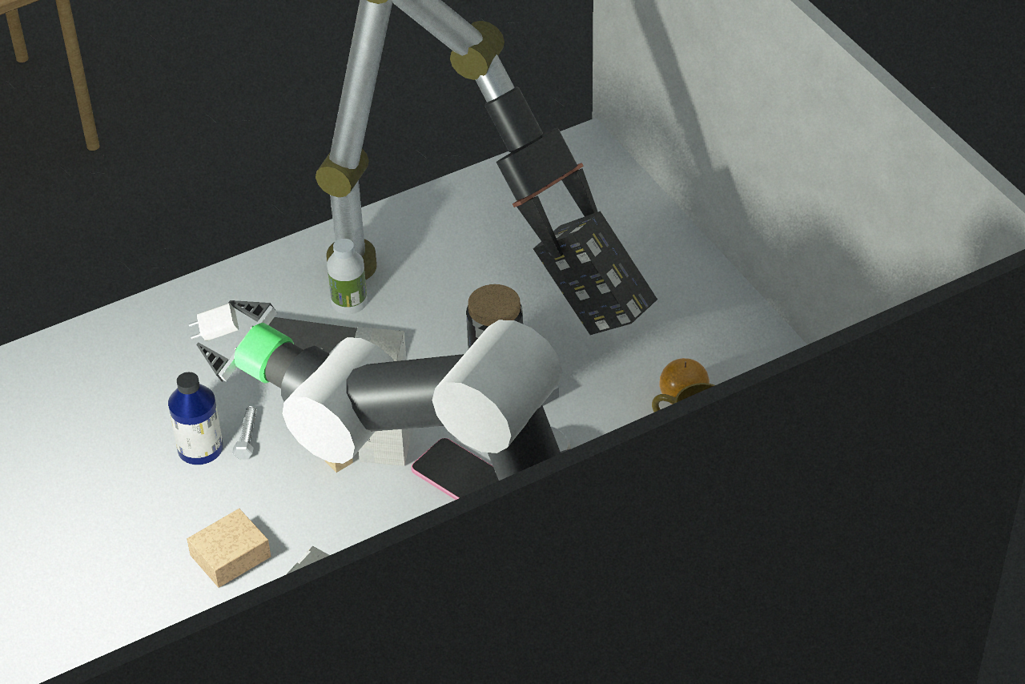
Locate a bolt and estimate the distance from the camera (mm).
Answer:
(246,434), 2996 mm

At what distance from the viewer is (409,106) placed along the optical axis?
4813 mm

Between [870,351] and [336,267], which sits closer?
[870,351]

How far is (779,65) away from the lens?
9.479 feet

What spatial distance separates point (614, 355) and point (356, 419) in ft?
2.05

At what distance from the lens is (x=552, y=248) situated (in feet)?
9.84

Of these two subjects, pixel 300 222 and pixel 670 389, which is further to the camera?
pixel 300 222

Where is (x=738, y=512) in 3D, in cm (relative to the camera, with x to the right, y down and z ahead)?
(26.1, 19.6, 246.5)

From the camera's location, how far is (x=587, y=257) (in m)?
2.97

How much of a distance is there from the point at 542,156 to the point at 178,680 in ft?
3.63

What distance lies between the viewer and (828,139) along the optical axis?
2.85m

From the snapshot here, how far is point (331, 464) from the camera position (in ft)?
9.74

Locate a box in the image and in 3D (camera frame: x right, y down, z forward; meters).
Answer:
[596, 275], at (0.118, -0.093, 2.979)

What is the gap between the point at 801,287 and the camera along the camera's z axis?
3.07 metres

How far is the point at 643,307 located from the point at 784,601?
1.762ft

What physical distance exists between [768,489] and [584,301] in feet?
2.11

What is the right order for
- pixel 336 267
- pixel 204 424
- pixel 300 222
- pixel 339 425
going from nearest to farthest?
pixel 339 425 < pixel 204 424 < pixel 336 267 < pixel 300 222

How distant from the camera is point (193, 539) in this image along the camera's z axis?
2842 millimetres

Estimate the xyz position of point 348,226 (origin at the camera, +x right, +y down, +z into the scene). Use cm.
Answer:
(-24.2, -17.1, 316.3)
